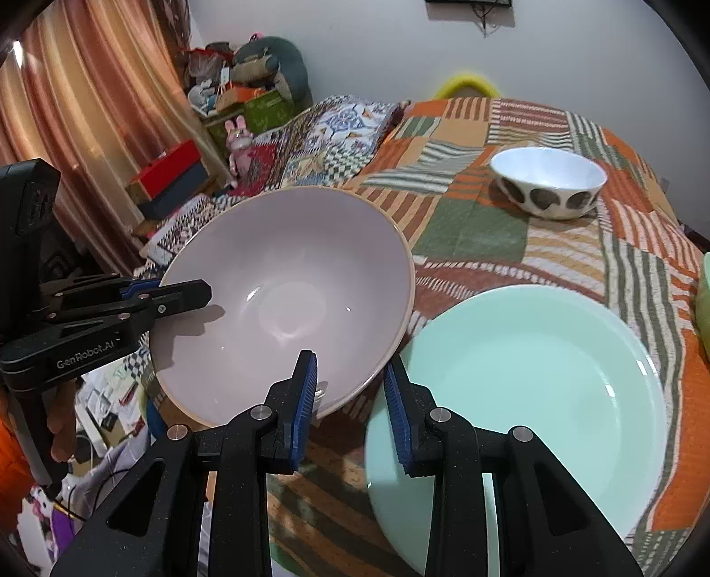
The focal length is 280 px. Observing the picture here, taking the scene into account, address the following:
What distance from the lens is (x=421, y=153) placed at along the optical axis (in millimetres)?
498

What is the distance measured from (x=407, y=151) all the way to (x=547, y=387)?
0.510 m

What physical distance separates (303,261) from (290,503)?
0.163 metres

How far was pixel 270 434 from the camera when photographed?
7.1cm

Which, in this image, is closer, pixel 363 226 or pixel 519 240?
pixel 363 226

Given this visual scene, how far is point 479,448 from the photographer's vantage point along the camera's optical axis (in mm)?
65

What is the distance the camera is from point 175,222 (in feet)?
2.099

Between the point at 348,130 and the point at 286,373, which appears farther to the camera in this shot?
the point at 348,130

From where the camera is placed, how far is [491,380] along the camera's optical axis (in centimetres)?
14.6

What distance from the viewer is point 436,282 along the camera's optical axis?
22.2cm

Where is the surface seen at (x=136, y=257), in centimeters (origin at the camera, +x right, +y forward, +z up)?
(-123.2, 120.5, 18.4)

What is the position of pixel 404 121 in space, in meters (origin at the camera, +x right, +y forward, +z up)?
(0.130, 0.617, 0.432)

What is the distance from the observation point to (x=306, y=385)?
97 millimetres

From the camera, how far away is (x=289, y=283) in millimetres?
195

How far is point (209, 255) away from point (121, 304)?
3.10 inches

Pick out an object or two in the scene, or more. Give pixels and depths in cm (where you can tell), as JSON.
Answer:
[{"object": "spotted bowl", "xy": [549, 183]}, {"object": "plate", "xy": [535, 383], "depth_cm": 13.7}]

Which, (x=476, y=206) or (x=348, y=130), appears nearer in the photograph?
(x=476, y=206)

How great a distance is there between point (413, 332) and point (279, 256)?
0.367 ft
